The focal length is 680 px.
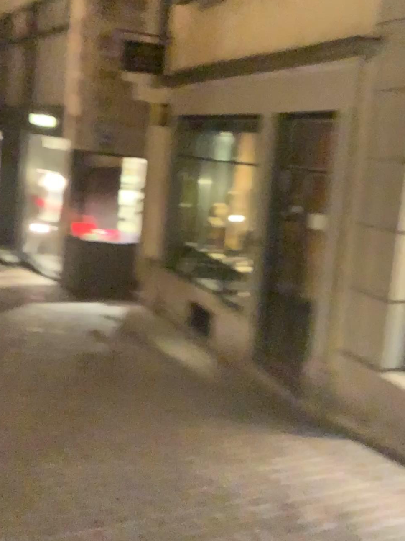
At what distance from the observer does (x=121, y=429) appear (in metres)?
4.71

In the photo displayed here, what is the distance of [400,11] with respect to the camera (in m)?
4.43

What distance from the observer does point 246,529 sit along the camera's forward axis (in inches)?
135

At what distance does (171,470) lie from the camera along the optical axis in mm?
4094

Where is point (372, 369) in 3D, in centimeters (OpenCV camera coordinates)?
(118, 69, 473)

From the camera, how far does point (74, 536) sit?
3319 millimetres

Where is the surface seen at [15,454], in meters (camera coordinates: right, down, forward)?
(-1.14, 1.12, 4.26)

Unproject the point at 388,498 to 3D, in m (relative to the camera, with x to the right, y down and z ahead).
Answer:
(1.03, 1.26, 3.84)

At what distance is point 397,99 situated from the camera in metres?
4.49

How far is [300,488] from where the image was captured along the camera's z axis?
3.91 meters

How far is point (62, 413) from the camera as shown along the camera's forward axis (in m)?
4.96

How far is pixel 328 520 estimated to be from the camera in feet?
11.7
